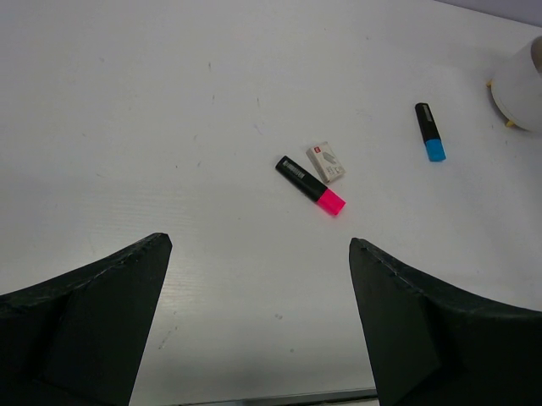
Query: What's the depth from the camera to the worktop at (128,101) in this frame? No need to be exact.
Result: about 43 centimeters
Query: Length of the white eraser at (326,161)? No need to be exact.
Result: about 6 centimeters
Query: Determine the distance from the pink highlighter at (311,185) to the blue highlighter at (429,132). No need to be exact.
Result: about 24 centimeters
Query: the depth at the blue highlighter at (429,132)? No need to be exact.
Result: about 53 centimeters
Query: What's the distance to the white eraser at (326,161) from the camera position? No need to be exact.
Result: about 46 centimeters
